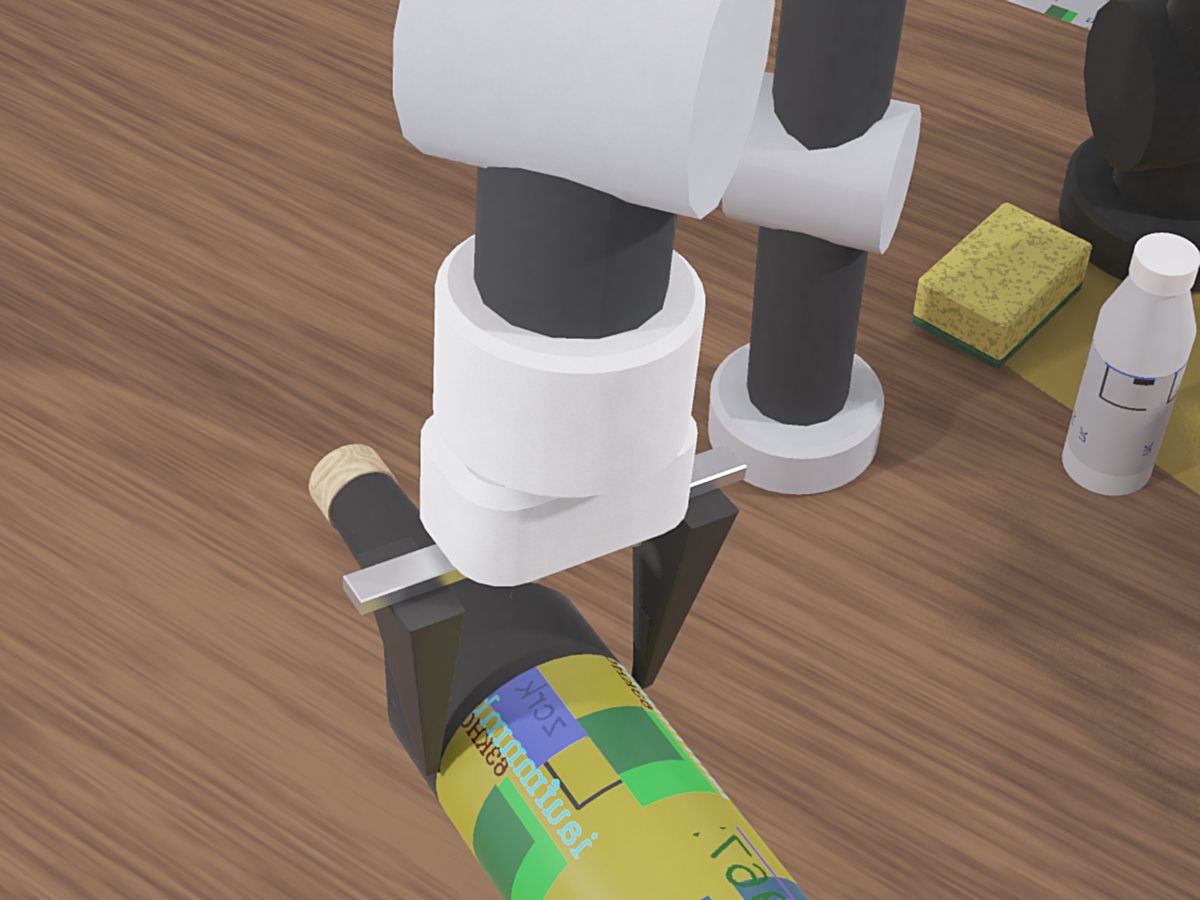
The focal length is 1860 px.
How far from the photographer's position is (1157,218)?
105.5 centimetres

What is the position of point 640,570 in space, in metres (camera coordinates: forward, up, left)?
(0.607, -0.039, -0.013)

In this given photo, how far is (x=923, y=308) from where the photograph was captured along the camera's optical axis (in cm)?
103.3

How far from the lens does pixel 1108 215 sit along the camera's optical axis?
105.7 centimetres

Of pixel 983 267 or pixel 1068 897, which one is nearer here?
pixel 1068 897

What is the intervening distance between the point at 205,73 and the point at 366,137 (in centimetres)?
12.9

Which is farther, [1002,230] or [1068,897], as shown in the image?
[1002,230]

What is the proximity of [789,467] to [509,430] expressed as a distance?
46.5 cm

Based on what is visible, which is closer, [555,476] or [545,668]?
[555,476]

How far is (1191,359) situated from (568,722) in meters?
0.575

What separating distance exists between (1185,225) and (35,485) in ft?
2.118

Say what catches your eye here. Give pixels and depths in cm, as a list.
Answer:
- sponge [1001,284]: 101.9 cm

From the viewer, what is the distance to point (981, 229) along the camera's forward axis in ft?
3.445

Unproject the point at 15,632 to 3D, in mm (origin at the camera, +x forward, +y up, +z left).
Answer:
(903, -88, 283)

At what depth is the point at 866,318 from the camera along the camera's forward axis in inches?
41.40

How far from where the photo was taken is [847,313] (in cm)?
89.9

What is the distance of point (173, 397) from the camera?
39.79 inches

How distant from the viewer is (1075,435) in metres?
0.952
